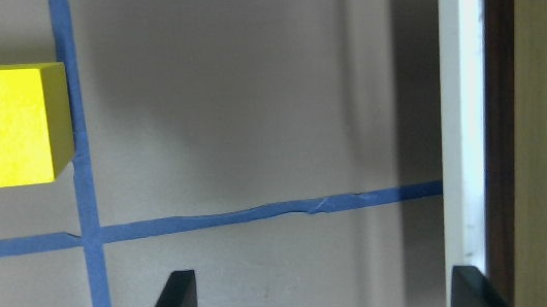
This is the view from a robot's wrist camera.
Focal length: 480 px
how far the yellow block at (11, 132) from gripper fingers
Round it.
It's 6 inches.
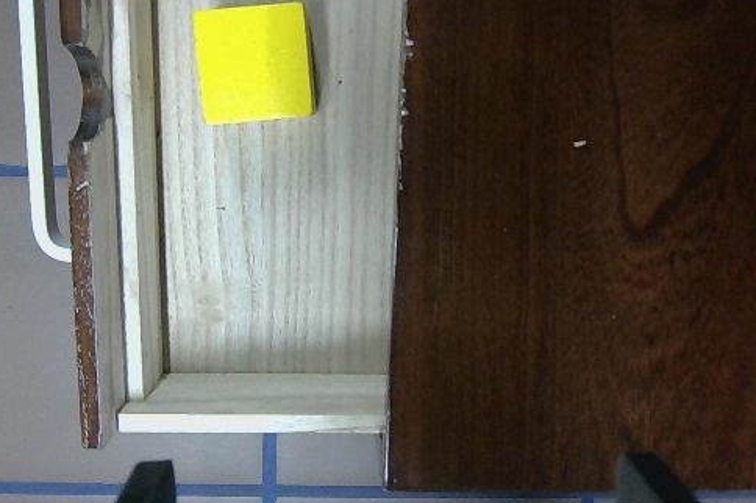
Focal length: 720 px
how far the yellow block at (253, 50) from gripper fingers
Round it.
It's 8 inches.
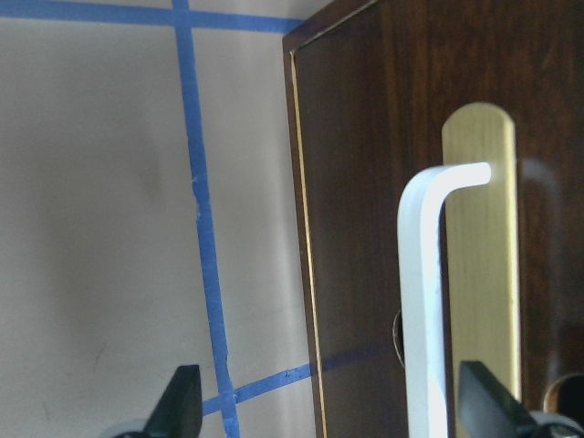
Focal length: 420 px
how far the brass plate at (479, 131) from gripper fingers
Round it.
It's 4 inches.
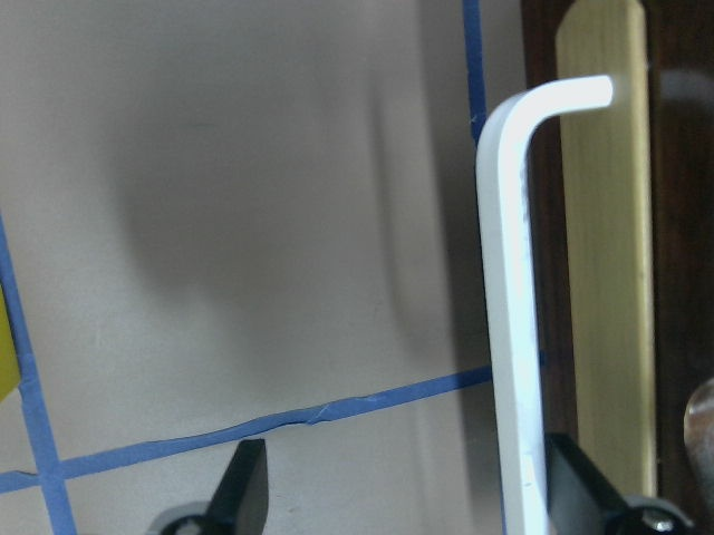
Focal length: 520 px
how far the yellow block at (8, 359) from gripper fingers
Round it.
It's 7 inches.
